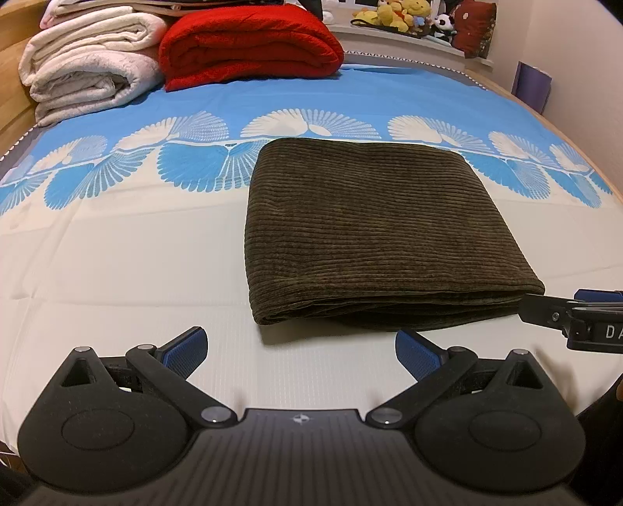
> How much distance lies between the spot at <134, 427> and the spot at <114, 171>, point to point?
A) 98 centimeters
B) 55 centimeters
B
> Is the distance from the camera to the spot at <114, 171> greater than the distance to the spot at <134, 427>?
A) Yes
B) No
A
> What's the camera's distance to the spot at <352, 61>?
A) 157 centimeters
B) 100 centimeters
B
